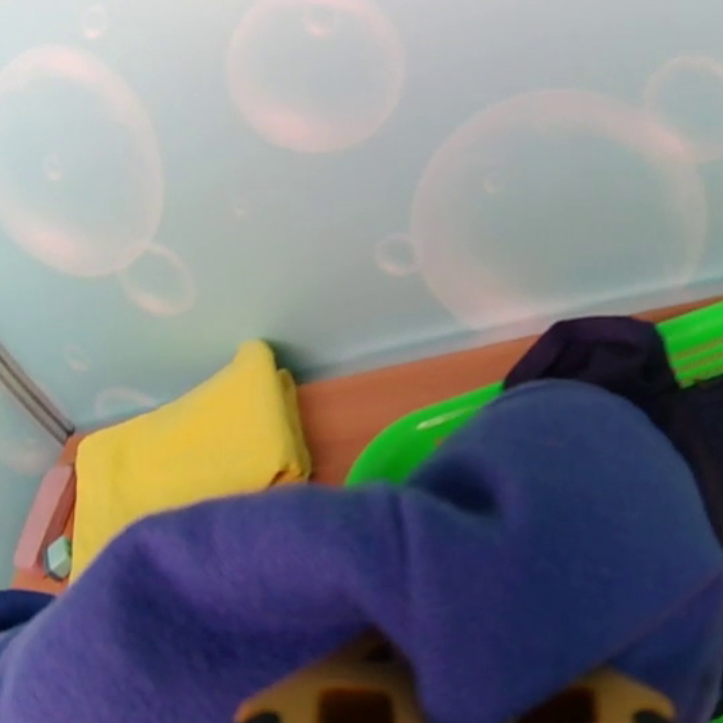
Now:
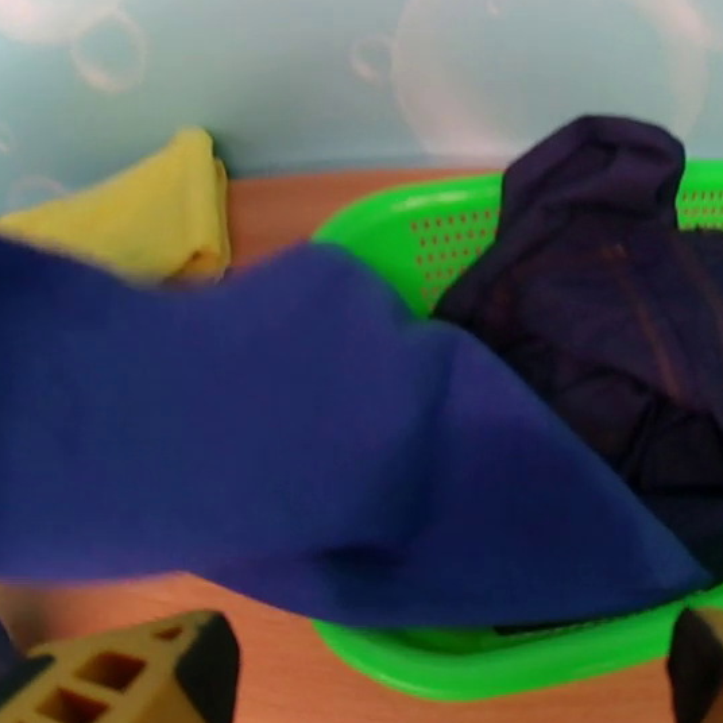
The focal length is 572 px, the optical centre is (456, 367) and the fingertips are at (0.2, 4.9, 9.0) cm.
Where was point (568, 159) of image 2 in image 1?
[557, 360]
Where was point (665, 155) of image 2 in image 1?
[634, 346]
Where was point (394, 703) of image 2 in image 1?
out of view
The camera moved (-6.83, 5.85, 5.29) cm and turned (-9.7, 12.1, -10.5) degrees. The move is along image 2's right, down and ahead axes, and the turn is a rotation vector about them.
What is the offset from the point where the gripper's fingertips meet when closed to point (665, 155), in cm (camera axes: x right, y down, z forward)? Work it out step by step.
In image 1: (634, 346)
Lens distortion: too large to triangulate
Depth by eye ≈ 27.2 cm
Right of the camera ≈ 11.1 cm
Down from the camera ≈ -11.2 cm
From the fingertips = (right, down, depth) − fingertips = (11.1, -11.2, 27.2) − (0.2, 4.9, 9.0) = (10.9, -16.1, 18.2) cm
Would closing now pinch that exact spot? no
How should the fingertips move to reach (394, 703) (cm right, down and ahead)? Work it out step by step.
In image 1: out of view, so can't triangulate
Depth by eye ≈ 25.0 cm
Right of the camera ≈ -3.1 cm
Down from the camera ≈ 17.1 cm
From the fingertips = (right, down, depth) − fingertips = (-3.1, 17.1, 25.0) − (0.2, 4.9, 9.0) = (-3.3, 12.2, 16.0) cm
Would closing now pinch that exact spot? no
